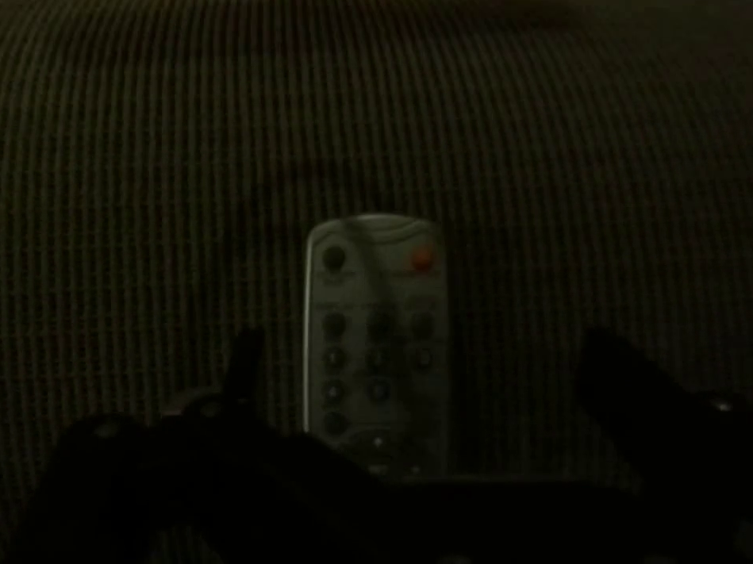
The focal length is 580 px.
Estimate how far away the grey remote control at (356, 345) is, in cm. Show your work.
Actual span ≈ 4.8 cm
Endpoints: (302, 345), (448, 345)
Span in the image = 448 - 302 = 146 px
Depth = focal length · actual span / span in the image = 580 · 4.8 / 146 = 19.1 cm
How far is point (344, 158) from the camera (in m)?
0.21
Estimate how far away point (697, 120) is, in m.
0.22
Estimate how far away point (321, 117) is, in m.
0.21
